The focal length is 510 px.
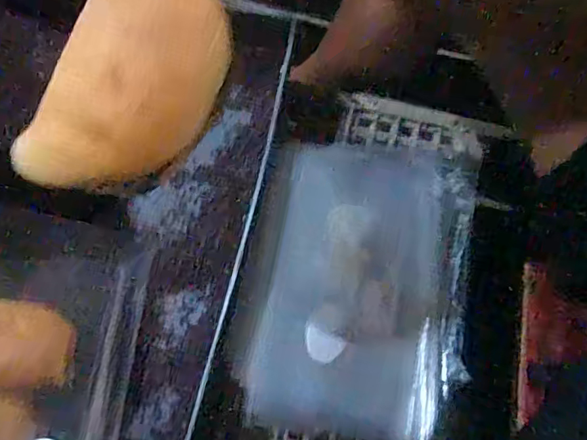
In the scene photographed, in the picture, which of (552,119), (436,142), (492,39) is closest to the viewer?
(552,119)

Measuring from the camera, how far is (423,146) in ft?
1.74

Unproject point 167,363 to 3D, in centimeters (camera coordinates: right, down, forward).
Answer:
(-11.0, 12.5, 45.0)

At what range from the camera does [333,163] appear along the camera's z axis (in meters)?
0.47

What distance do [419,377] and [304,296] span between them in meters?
0.12

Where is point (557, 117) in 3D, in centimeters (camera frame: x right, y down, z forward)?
(21.9, -8.5, 42.7)

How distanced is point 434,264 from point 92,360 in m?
0.31

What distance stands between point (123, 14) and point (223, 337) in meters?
0.28

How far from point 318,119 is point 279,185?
11.5cm

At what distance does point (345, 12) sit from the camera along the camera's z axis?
488mm

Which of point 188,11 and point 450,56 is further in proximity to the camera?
point 450,56

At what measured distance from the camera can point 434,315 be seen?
0.44 metres

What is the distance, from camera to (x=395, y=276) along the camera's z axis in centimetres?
45.2

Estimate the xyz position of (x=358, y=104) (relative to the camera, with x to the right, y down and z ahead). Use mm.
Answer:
(69, -122, 538)

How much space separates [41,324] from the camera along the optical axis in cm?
43.7

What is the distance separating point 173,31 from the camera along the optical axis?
249 mm

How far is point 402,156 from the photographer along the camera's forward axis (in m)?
0.49

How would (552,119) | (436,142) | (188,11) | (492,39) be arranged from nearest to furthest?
1. (188,11)
2. (552,119)
3. (492,39)
4. (436,142)

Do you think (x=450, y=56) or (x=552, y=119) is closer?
(x=552, y=119)

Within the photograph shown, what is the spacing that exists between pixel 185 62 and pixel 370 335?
11.40 inches

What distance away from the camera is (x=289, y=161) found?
467mm

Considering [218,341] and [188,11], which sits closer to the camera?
[188,11]

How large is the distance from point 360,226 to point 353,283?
0.168 ft
